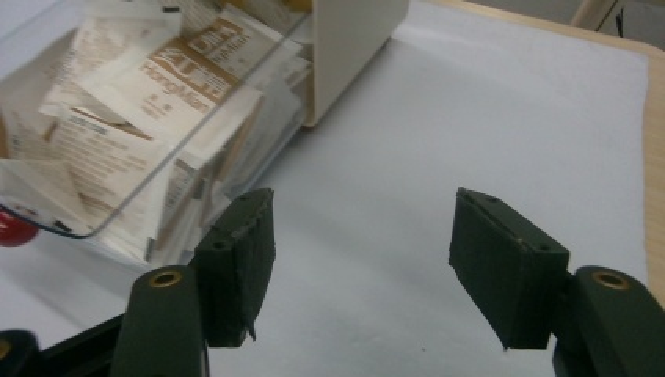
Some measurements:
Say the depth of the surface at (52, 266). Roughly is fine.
16 centimetres

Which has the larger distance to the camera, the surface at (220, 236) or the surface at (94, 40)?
the surface at (94, 40)

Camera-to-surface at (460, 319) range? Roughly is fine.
15 centimetres

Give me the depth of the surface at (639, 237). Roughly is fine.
18 centimetres

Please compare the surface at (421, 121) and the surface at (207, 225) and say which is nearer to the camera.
the surface at (207, 225)

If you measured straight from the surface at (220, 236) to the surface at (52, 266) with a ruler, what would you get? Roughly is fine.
14 centimetres

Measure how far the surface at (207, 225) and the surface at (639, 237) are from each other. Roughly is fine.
23 centimetres

